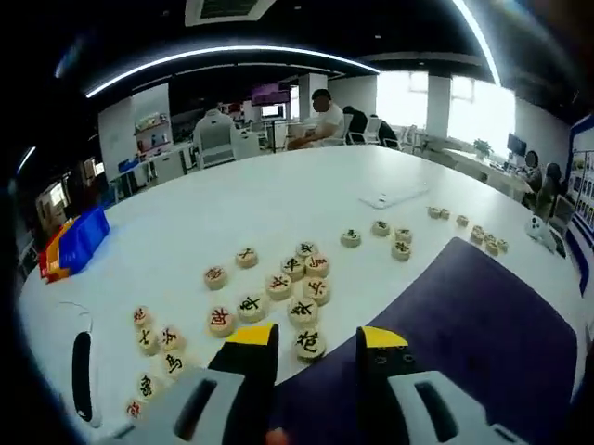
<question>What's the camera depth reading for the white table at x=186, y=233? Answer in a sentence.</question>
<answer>The white table at x=186, y=233 is at a depth of 27.8 centimetres.</answer>
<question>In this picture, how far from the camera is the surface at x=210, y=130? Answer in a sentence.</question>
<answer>The estimated depth of the surface at x=210, y=130 from the camera is 183.0 centimetres.</answer>
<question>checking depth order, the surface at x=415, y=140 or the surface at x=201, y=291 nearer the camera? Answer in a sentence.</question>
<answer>Of the surface at x=415, y=140 and the surface at x=201, y=291, the one in front from the camera's view is the surface at x=201, y=291.</answer>
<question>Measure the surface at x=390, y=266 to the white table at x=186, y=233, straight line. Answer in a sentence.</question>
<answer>From the surface at x=390, y=266 to the white table at x=186, y=233 it is 31.0 centimetres.</answer>
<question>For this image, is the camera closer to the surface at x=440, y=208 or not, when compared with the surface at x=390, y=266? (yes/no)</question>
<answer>No.</answer>
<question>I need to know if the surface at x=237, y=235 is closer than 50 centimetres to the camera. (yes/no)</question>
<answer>Yes.</answer>
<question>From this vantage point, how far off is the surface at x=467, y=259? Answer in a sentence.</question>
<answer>The camera is separated from the surface at x=467, y=259 by 21.7 centimetres.</answer>
